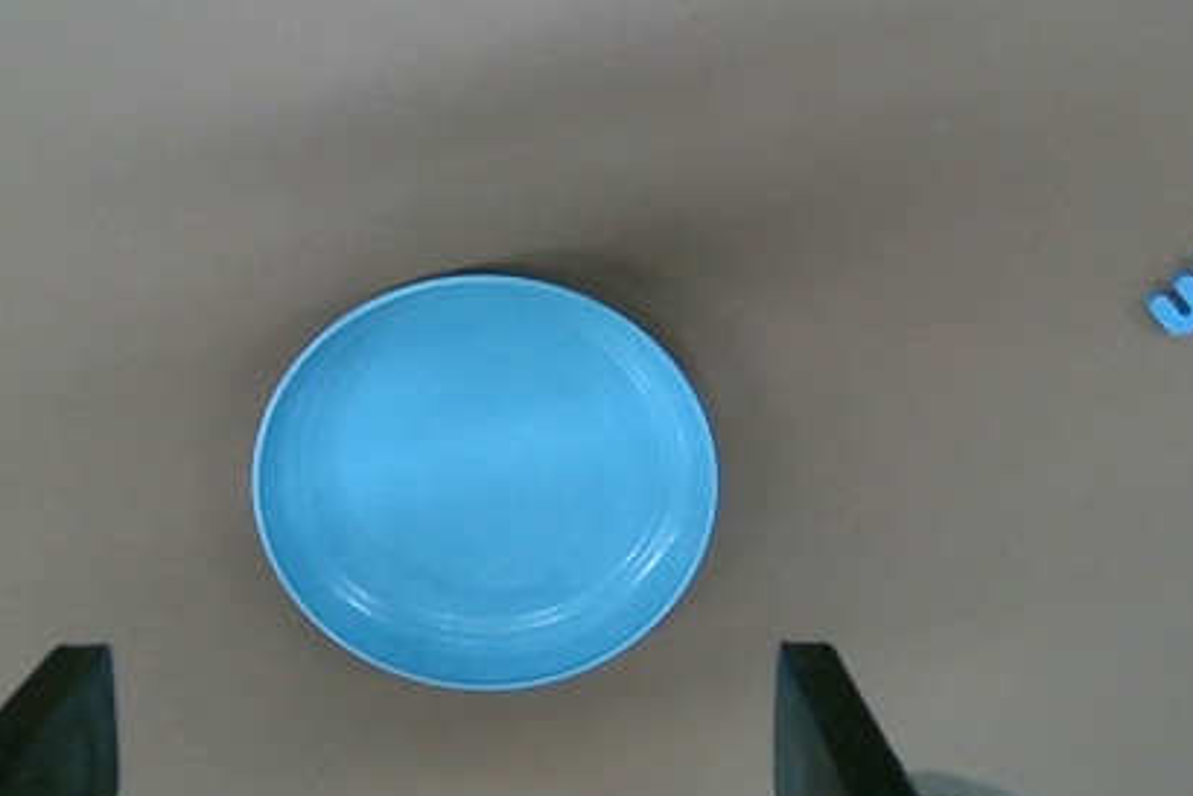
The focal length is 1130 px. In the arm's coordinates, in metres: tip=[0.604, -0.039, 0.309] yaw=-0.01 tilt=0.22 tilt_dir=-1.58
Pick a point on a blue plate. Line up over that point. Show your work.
Blue plate: at (485, 482)
Where the gripper would land: (491, 158)
Gap right in the image ≈ -0.007 m
Gap up in the image ≈ -0.145 m
Image right, in the arm's axes = (cos(yaw), sin(yaw)) = (cos(-0.01), sin(-0.01)) = (1.000, -0.010)
Image up, in the arm's axes = (-sin(yaw), cos(yaw)) = (0.010, 1.000)
Move = gap right × image right + gap up × image up = -0.007 × (1.000, -0.010) + (-0.145) × (0.010, 1.000) = (-0.008, -0.145) m
New position = tip + move = (0.604, -0.039) + (-0.008, -0.145) = (0.596, -0.184) m
Distance to move = √((-0.008)² + (-0.145)²) = 0.145 m
Lined up before the move (within 0.02 m)? 0.145 ≥ 0.02, so no
